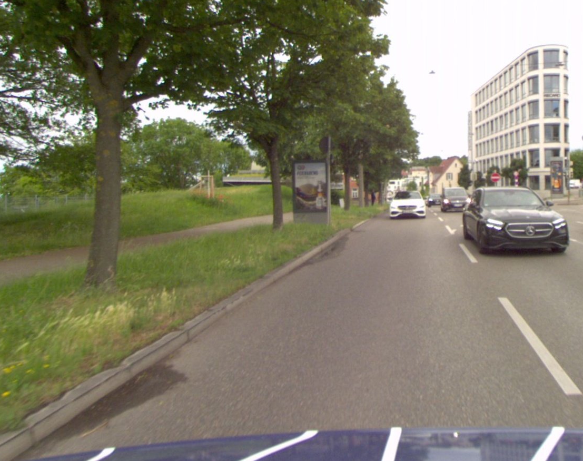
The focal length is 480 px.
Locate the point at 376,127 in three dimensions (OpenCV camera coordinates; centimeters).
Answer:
(483, -560, 2535)

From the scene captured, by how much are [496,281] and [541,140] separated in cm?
6098

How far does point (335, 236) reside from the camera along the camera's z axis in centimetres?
1490

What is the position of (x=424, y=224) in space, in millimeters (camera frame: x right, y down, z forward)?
(6901, -255, 23356)

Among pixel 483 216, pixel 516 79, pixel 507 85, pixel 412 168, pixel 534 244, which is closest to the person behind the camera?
pixel 534 244

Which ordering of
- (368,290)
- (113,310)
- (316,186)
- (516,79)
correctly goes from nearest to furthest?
(113,310) < (368,290) < (316,186) < (516,79)

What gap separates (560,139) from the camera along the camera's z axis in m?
58.7

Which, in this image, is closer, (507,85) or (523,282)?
(523,282)

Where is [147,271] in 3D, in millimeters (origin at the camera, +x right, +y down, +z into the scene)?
(-2309, 662, 9184)

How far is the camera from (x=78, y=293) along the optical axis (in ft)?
22.7

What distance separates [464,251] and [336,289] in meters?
6.24

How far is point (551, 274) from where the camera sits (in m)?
8.71

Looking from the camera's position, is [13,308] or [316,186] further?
[316,186]

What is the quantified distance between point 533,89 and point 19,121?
215 ft

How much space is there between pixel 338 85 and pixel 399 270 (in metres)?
6.57

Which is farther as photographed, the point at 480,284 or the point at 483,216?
the point at 483,216

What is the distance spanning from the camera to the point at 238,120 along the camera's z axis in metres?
12.6

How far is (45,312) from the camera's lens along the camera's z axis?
276 inches

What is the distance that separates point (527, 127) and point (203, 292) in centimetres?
6610

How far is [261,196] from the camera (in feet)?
118

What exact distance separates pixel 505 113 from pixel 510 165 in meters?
9.06

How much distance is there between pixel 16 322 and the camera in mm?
6488

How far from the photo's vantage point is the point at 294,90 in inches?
557
